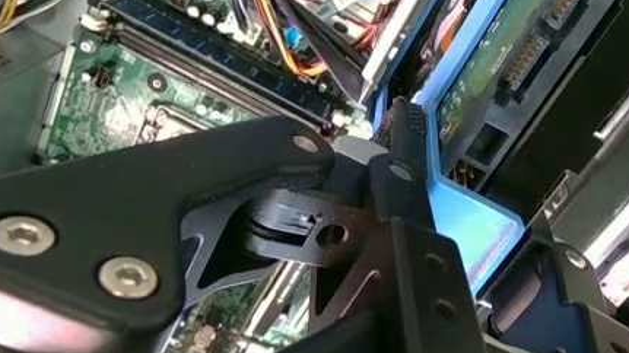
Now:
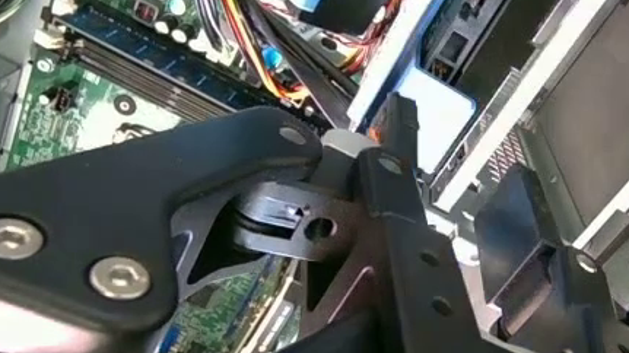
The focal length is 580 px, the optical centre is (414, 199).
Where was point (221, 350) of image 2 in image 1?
[238, 311]
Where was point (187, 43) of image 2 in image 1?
[215, 25]
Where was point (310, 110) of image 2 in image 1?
[323, 86]
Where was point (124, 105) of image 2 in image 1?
[156, 83]
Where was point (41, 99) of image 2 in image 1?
[83, 77]
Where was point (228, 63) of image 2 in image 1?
[252, 43]
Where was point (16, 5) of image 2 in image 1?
out of view
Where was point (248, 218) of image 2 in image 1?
moved
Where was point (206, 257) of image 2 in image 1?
on the gripper
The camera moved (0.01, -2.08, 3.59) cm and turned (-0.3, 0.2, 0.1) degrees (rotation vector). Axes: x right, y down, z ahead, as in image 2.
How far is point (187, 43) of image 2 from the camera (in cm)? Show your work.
In image 1: (215, 25)
Lens distortion: small
Corrected for the turn = (215, 25) rotated by (0.3, -0.2, -0.1) degrees = (212, 22)
Shift in x = 212 - 187 = 25 px
Pixels from centre = 212 - 414 = -202 px
Depth = (focal length * move right - pixels from centre * move ahead) / shift = (580 * 0.01 - (-202) * 3.59) / 25 = (5.8 - (-725.18)) / 25 = 730.98 / 25 = 29.2 cm
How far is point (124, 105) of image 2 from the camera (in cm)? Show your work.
In image 1: (156, 83)
Lens distortion: small
Corrected for the turn = (156, 83) rotated by (0.3, -0.2, -0.1) degrees = (153, 80)
Shift in x = 153 - 124 = 29 px
Pixels from centre = 153 - 414 = -261 px
Depth = (focal length * move right - pixels from centre * move ahead) / shift = (580 * 0.01 - (-261) * 3.59) / 29 = (5.8 - (-936.99)) / 29 = 942.79 / 29 = 32.5 cm
